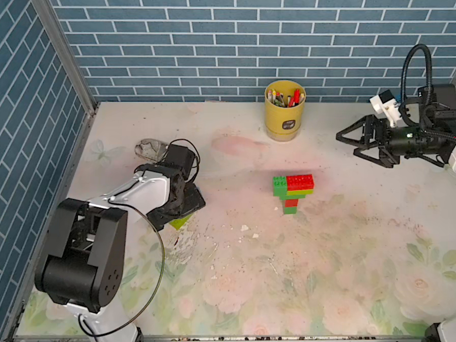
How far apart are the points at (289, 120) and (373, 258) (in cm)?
41.8
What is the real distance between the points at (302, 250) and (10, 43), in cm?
84.6
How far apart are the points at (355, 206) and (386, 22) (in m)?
0.518
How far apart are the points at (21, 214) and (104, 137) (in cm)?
32.2
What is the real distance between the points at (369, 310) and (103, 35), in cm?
99.4
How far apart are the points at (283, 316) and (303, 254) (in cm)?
15.4
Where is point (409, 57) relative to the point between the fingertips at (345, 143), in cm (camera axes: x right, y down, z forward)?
11.3, -17.3, -6.4
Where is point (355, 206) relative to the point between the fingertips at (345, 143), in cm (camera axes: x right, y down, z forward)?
7.2, 17.1, 18.5
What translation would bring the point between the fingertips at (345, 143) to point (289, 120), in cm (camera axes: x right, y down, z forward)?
-9.9, -6.0, 24.5
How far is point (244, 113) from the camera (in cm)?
121.6
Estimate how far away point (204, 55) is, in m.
1.120
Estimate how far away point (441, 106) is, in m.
0.666
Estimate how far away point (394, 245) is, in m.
0.931
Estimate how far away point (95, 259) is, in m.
0.480
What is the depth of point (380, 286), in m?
0.866
